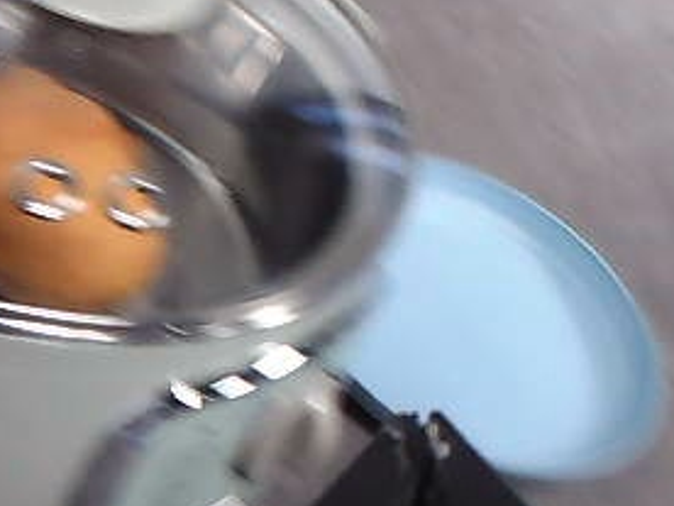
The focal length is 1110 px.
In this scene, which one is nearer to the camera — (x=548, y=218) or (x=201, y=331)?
(x=201, y=331)

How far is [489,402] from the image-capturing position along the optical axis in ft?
1.660

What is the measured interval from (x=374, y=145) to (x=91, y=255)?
0.103 meters

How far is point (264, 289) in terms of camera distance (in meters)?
0.310

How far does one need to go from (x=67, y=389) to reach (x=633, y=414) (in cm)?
33.1

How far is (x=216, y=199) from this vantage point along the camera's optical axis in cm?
45.7

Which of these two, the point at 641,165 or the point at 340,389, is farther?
the point at 641,165

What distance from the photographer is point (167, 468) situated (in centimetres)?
30.7

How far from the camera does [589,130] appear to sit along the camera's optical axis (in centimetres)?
74.4

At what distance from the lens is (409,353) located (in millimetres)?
507

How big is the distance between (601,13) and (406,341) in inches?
19.31

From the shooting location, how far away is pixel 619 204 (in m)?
0.690

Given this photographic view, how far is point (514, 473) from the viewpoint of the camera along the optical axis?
0.473 meters

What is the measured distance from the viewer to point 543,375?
21.06 inches

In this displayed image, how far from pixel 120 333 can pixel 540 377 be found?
303 mm

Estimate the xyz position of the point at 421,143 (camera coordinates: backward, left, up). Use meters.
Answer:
(-0.648, -0.049, 0.065)

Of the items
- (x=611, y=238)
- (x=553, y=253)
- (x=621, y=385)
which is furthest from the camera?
(x=611, y=238)

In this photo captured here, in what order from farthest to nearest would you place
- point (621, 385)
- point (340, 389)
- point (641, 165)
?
1. point (641, 165)
2. point (621, 385)
3. point (340, 389)

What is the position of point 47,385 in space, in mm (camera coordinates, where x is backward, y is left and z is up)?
(-273, 69, -32)

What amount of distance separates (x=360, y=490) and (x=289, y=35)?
1.111 ft

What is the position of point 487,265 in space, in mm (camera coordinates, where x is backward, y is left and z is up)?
(-580, -79, -6)

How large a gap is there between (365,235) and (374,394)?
0.143m

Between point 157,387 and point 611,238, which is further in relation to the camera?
point 611,238
